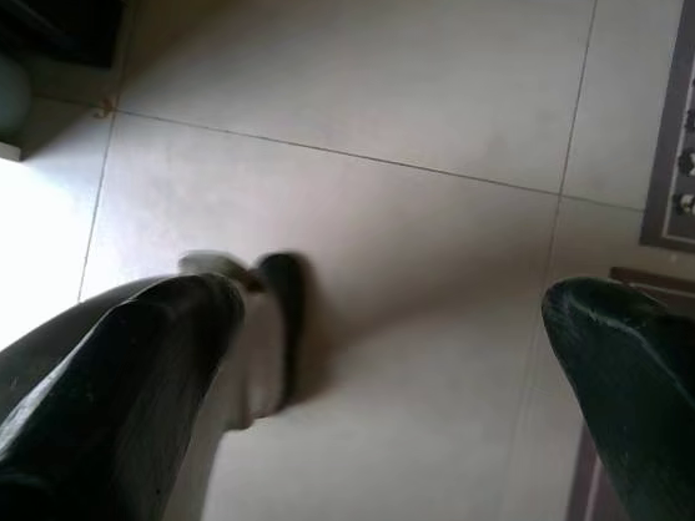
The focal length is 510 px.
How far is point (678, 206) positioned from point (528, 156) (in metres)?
0.211

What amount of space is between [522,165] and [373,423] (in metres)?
0.403

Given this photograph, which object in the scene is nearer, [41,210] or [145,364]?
[145,364]

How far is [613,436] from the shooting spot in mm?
81

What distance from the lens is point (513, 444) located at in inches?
27.36

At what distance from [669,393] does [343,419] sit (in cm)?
65.3

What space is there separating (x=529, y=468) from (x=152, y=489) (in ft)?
2.397

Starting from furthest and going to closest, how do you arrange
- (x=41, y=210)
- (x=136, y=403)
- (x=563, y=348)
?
(x=41, y=210)
(x=563, y=348)
(x=136, y=403)

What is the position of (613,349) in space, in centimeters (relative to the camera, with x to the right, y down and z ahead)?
(4.1, 1.4, 7.7)

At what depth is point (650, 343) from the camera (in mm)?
70

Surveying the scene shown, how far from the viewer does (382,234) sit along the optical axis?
0.673 meters

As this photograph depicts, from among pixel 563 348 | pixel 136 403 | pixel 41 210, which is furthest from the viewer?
pixel 41 210

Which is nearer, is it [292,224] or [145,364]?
[145,364]

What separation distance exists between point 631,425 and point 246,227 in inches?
24.38

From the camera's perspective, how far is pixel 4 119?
621mm

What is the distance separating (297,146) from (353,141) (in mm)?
75

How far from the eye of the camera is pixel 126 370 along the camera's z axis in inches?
2.52

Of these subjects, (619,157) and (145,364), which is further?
(619,157)

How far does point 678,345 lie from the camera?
0.068 metres

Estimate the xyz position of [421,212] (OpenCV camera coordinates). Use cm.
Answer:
(9.9, -6.5, 67.3)

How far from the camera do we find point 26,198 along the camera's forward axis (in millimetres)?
652

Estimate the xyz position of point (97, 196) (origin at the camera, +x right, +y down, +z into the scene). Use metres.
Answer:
(-0.329, -0.085, 0.658)

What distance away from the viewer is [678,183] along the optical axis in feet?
2.205
